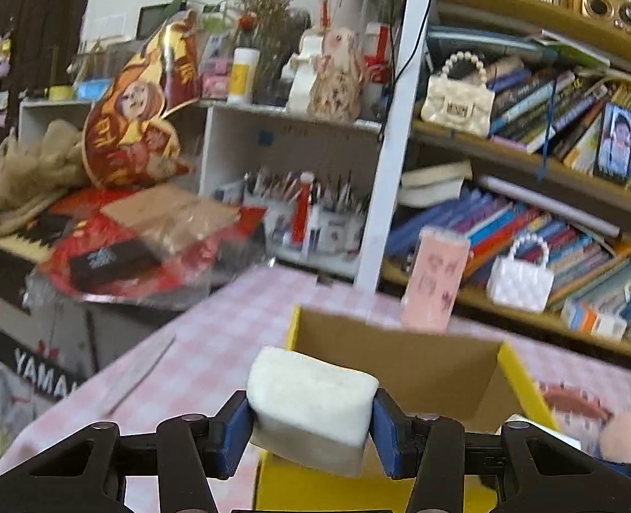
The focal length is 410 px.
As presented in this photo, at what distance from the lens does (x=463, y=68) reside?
2.151 feet

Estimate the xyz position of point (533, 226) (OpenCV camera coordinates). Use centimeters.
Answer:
(42.9, -6.8, 73.4)

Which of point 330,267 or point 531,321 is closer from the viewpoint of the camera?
point 531,321

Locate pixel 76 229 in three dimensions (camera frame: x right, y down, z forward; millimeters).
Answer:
(-475, -64, 726)

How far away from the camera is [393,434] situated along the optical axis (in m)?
0.103

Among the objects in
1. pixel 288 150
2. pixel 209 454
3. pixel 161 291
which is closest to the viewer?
pixel 209 454

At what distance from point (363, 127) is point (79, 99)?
82.8 centimetres

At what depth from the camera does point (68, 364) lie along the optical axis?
1.159 metres

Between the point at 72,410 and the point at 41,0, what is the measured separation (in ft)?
5.837

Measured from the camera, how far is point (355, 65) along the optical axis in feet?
2.328

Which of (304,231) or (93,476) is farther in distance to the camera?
(304,231)

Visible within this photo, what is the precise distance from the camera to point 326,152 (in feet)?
3.420

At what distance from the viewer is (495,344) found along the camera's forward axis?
414 mm

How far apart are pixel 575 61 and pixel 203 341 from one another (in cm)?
79.1

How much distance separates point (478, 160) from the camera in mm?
770

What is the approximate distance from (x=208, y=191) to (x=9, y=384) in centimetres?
87.7

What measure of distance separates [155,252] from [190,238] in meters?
0.070

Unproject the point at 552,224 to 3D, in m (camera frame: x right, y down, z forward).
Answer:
(0.466, -0.072, 0.721)

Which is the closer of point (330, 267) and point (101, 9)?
point (330, 267)

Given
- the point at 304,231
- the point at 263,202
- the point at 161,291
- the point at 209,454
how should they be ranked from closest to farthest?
the point at 209,454 → the point at 161,291 → the point at 304,231 → the point at 263,202

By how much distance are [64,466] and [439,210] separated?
793 millimetres

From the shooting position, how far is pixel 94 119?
0.827 m

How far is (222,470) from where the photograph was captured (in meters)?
0.095
